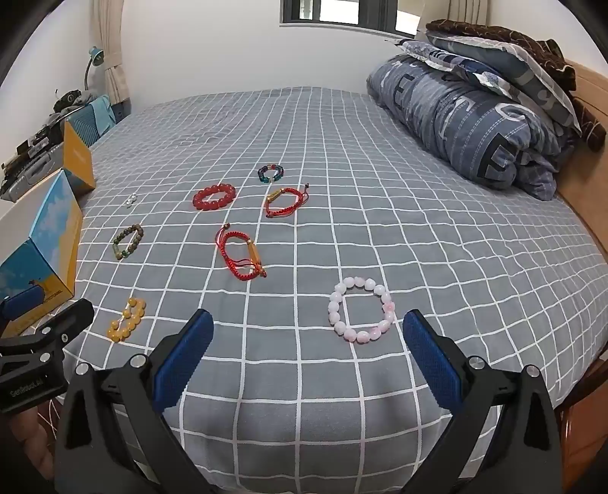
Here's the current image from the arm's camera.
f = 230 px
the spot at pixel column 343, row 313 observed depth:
22.0 centimeters.
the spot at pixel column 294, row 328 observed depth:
20.7 centimeters.
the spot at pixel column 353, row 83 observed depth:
97.5 centimeters.
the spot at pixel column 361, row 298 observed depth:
23.3 centimeters.
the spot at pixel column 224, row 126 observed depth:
70.5 centimeters.
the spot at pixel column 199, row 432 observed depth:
12.4 centimeters.
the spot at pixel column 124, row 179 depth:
43.0 centimeters.
